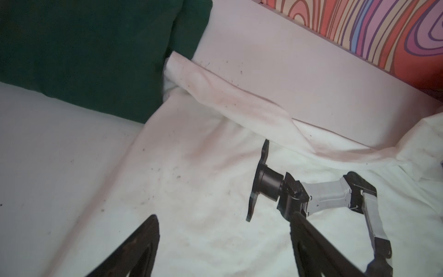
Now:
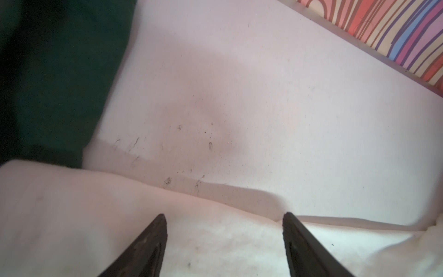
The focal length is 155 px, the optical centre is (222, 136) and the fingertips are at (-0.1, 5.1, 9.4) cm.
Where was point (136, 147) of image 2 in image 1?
[208, 66]
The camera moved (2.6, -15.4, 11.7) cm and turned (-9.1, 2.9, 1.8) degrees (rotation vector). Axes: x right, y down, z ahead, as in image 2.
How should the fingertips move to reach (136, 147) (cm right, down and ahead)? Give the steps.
Match in image 1: (208, 66)
Lens distortion: small, but non-square pixels can throw off triangulation
Estimated depth ≈ 11.7 cm
Right of the camera = (x - centre x) × depth / focal length = (136 - 222) × 11.7 / 155 = -6.5 cm
Down from the camera = (y - centre y) × depth / focal length = (147 - 136) × 11.7 / 155 = 0.8 cm
From the fingertips = (right, down, depth) - fingertips = (-6.5, 0.8, 11.7) - (-0.1, 5.1, 9.4) = (-6.4, -4.3, 2.3) cm
Between the fingers? no
